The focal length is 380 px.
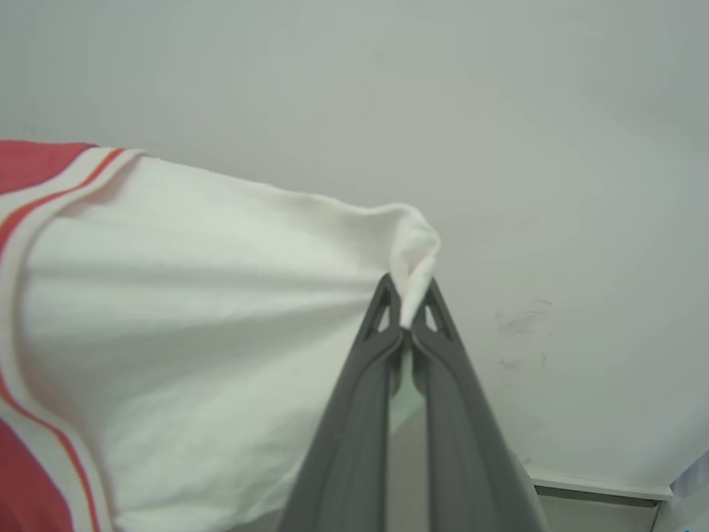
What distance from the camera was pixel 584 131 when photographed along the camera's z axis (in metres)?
0.426

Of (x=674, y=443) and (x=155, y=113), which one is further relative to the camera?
(x=674, y=443)

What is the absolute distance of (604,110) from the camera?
0.410 meters

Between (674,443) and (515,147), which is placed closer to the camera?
(515,147)

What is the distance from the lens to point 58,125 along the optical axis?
1.654 feet

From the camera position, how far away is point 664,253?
492mm

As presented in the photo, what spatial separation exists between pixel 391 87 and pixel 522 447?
0.717m

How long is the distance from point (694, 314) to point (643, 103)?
37.3 cm

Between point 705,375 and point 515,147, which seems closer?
point 515,147

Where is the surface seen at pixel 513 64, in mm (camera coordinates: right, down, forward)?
(179, -230, 400)

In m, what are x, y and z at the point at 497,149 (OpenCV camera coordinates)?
(0.180, -0.148, 0.453)

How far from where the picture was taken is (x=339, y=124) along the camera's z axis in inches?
18.21

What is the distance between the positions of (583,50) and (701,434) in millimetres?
807

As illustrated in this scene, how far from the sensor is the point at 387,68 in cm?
42.4

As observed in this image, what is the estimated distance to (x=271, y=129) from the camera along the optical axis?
47.6 centimetres

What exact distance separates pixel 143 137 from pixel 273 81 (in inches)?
7.28

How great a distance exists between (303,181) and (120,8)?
26.8 centimetres

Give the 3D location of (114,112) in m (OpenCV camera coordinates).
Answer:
(-0.292, -0.188, 0.487)

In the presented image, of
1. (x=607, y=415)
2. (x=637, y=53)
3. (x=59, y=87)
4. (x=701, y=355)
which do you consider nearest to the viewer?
(x=637, y=53)

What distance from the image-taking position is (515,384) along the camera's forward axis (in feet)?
2.108

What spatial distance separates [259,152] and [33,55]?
0.911 feet

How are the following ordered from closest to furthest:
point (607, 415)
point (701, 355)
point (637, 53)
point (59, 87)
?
1. point (637, 53)
2. point (59, 87)
3. point (701, 355)
4. point (607, 415)

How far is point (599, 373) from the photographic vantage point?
0.615m
